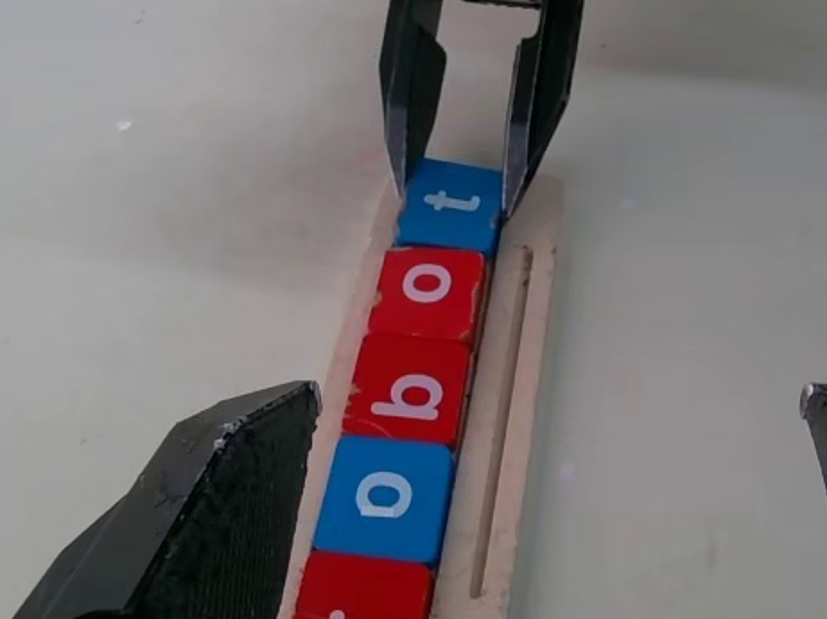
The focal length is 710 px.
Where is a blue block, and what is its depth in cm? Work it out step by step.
Location: (388, 487)
Endpoints: (328, 490), (447, 506)
Size in pixels = √((447 − 328)² + (506 − 490)²) = 120 px
Actual size ≈ 3.1 cm
Distance from the camera = focal length × actual size ÷ size in pixels = 710 × 3.1 ÷ 120 = 18.3 cm
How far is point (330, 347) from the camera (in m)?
0.212
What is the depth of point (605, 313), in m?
0.214
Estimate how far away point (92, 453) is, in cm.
19.7
